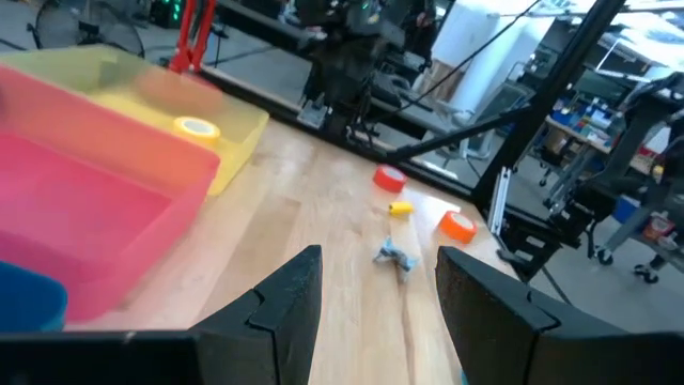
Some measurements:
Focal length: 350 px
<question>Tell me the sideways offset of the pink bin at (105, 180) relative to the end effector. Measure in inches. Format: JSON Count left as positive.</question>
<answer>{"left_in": 10}</answer>
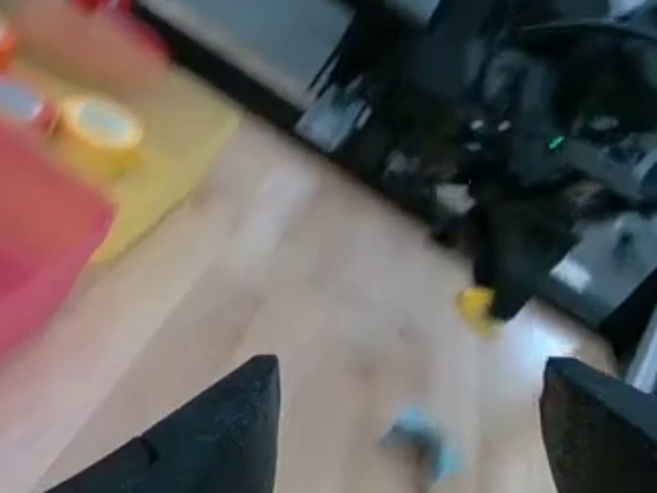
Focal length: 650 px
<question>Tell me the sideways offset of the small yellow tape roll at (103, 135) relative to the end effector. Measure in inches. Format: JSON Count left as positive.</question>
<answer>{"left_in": 7}</answer>
